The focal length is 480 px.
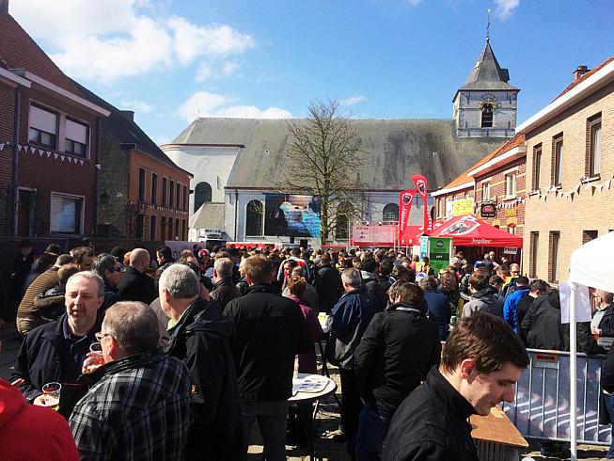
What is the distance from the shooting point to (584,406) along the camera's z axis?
5.30 metres

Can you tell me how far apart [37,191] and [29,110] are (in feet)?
8.40

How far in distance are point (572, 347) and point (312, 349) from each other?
8.36 feet

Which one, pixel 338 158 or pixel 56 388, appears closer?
pixel 56 388

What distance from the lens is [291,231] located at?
44.3 m

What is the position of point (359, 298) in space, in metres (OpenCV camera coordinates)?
(0.57, 0.74, 5.15)

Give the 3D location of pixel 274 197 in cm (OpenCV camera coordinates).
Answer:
(-313, -318, 4531)

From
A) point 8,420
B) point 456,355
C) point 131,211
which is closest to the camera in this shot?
point 8,420

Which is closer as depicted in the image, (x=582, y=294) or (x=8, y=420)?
(x=8, y=420)

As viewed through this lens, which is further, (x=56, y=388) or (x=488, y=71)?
(x=488, y=71)

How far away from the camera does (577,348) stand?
18.6 feet

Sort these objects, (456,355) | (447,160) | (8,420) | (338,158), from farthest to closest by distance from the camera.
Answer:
(447,160), (338,158), (456,355), (8,420)

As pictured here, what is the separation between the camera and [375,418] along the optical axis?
12.5ft

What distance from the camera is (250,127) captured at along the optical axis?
54555mm

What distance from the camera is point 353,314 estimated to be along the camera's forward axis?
5.08 meters

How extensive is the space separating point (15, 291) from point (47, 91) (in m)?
9.14

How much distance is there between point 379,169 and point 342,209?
12.2 meters

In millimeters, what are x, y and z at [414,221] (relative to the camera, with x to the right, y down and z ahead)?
(10365, -867, 46010)

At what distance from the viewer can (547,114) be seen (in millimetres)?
13983

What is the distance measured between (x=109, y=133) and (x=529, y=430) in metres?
23.9

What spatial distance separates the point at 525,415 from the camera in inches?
214

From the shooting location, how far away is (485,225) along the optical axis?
1542cm

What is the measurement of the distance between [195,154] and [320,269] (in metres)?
45.4
